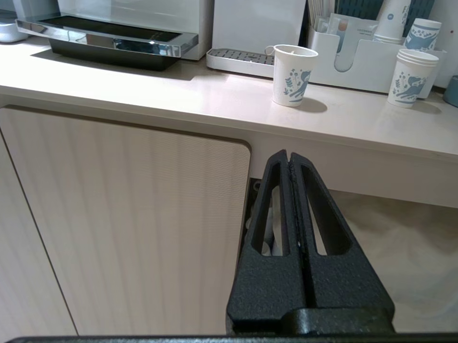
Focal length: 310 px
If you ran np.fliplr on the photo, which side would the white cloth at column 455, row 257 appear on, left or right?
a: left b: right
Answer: a: left
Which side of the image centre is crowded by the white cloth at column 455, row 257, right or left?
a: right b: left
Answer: a: right
